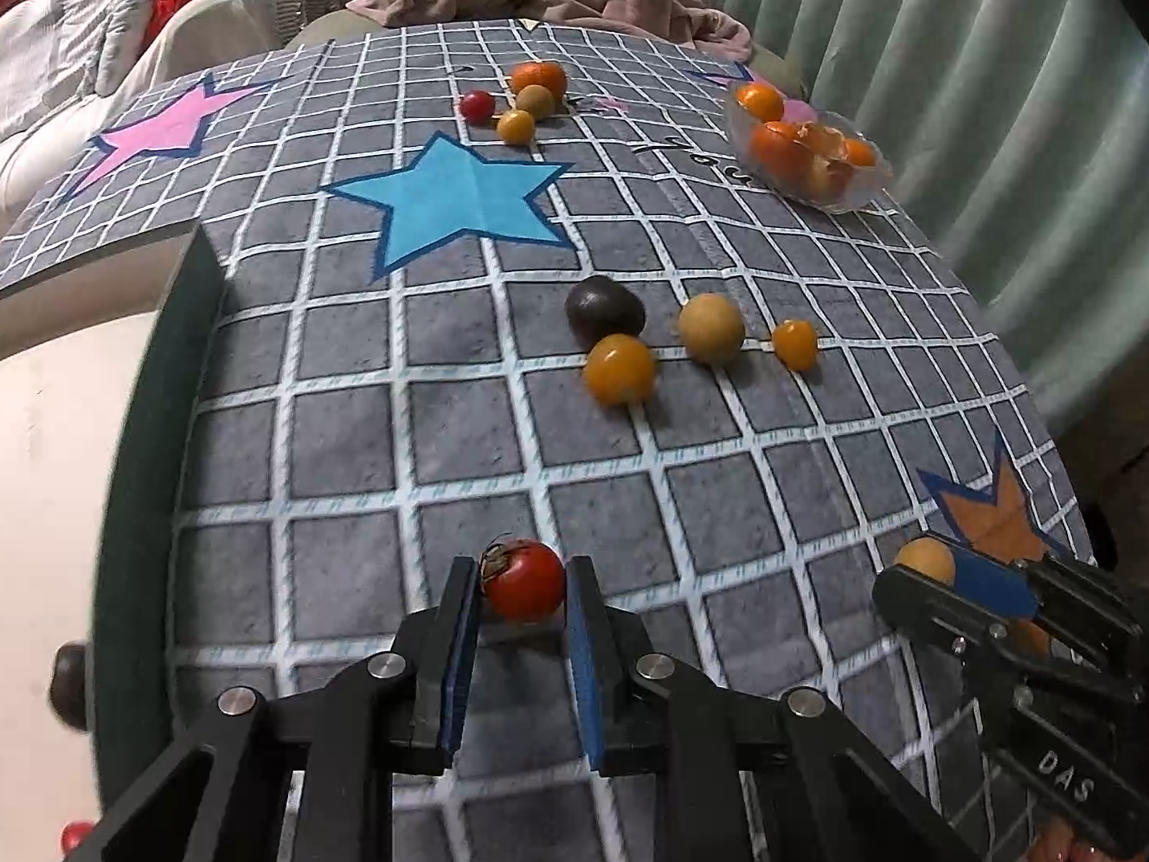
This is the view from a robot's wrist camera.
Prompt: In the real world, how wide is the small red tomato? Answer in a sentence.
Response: In reality, the small red tomato is 2.0 centimetres wide.

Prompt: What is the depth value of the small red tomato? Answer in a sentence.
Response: From where the picture was taken, the small red tomato is about 11.0 centimetres away.

